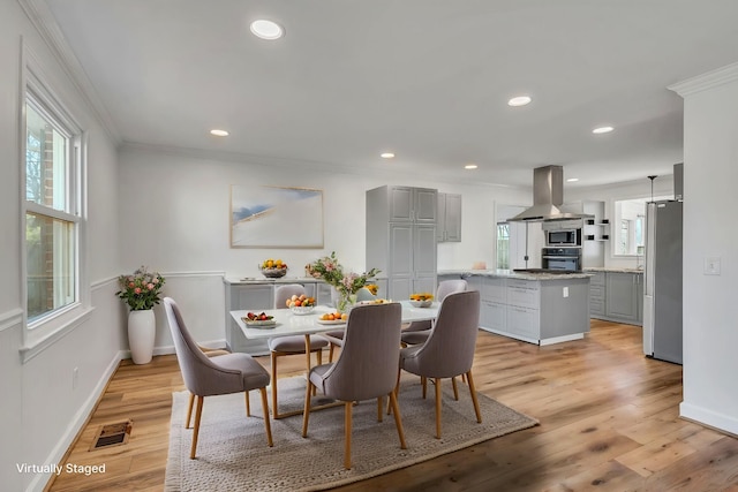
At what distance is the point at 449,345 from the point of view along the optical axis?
2.54 meters

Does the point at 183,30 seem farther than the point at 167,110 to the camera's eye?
No

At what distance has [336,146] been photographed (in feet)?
14.7

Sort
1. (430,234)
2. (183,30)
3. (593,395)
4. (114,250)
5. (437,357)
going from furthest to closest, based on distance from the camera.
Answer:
(430,234)
(114,250)
(593,395)
(437,357)
(183,30)

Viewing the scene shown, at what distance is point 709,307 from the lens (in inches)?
105

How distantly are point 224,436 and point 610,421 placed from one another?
8.84 ft

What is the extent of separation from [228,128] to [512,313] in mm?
4234

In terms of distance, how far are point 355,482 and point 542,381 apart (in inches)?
89.4

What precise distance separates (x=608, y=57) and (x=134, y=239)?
478 centimetres

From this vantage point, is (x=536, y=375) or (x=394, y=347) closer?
(x=394, y=347)

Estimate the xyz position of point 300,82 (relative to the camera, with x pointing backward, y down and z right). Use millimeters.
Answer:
(-2725, -1160, -486)

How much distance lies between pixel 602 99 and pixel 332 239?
11.7ft

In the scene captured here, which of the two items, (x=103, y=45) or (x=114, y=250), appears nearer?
(x=103, y=45)

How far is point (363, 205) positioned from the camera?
5734 mm

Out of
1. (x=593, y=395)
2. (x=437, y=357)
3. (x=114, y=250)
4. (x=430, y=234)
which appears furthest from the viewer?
(x=430, y=234)

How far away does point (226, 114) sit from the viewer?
3396 mm

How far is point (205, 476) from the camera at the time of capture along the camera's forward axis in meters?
2.08

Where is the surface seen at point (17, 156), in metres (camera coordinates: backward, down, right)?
(-1.78, -0.42, -1.62)

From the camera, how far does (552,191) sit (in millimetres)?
5430

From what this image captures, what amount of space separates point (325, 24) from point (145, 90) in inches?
66.0

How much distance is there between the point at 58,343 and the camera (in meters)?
2.26

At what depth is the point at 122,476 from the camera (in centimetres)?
209

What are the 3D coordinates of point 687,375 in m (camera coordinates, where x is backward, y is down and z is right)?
(-2.80, 0.94, 2.32)
